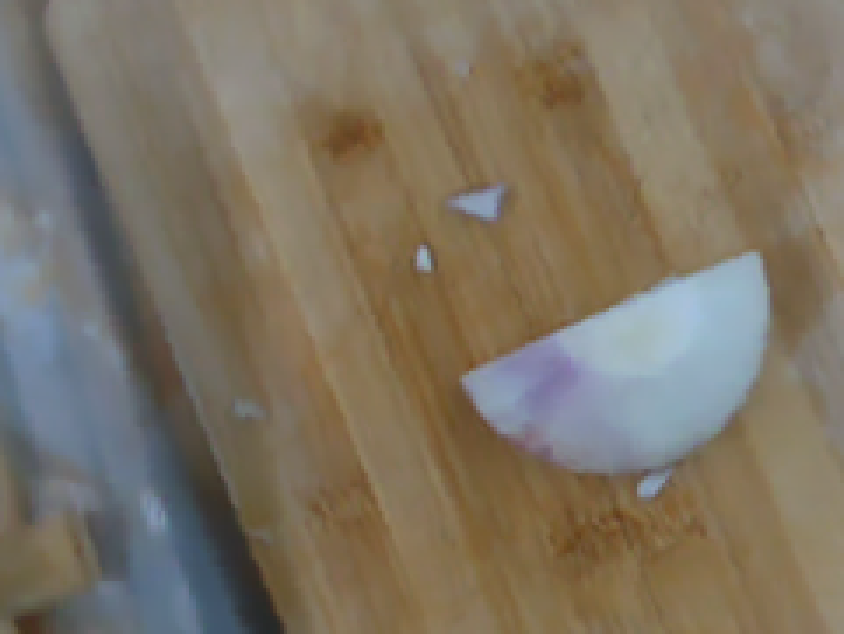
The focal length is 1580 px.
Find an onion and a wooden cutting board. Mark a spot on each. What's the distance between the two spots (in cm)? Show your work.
Onion: at (618, 394), depth ≈ 39.9 cm
Wooden cutting board: at (607, 12), depth ≈ 43.8 cm
Offset in the image plane ≈ 10.5 cm
Depth offset = 43.8 − 39.9 = 3.9 cm
Total distance = √(offset in the image plane² + depth offset²) = √(10.5² + 3.9²) = 11.2 cm
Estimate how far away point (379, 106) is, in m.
0.441
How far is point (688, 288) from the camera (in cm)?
40.6
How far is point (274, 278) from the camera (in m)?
0.442
